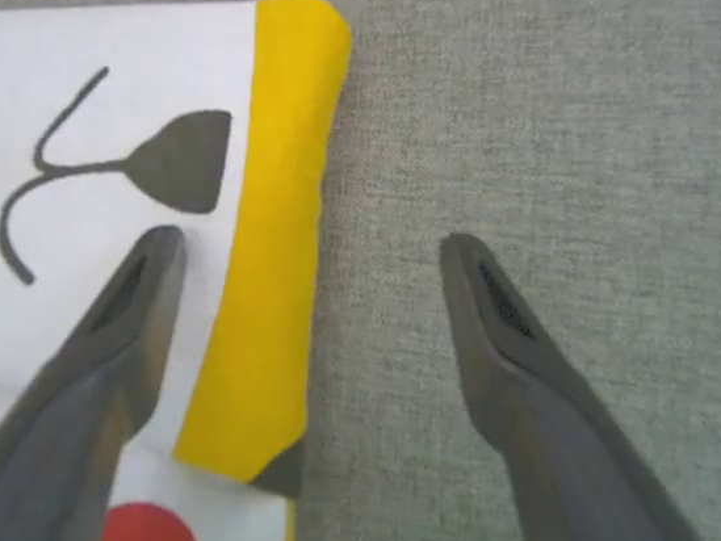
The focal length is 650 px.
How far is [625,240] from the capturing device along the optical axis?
118mm

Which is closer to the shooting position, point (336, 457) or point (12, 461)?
point (12, 461)

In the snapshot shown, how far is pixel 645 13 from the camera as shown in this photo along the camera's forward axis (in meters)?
0.119

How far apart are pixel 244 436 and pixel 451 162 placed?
0.063 m

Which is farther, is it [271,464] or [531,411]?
[271,464]

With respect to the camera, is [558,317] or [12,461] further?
[558,317]

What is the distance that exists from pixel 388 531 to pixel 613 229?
0.068m

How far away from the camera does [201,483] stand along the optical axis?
4.39 inches

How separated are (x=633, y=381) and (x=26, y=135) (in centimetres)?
12.3

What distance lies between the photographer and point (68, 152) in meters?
0.122

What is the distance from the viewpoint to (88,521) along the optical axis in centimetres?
7.0

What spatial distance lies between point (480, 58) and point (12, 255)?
0.098 metres

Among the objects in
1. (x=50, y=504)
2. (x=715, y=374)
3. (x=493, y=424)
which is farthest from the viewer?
(x=715, y=374)

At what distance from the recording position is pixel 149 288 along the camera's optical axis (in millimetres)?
89

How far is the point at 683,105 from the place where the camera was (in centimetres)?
11.6

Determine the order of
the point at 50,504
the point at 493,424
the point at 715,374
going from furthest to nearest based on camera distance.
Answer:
the point at 715,374, the point at 493,424, the point at 50,504

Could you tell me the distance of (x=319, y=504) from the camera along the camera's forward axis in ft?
0.422

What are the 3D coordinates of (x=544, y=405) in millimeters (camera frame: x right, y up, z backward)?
(20, -15, -78)

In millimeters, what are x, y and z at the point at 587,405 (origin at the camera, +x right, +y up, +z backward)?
(25, -15, -78)

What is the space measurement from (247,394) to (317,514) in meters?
0.030

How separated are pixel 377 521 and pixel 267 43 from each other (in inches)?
3.62

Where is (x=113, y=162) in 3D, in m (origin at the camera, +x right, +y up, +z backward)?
(-0.047, 0.020, -0.120)

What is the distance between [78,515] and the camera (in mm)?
67
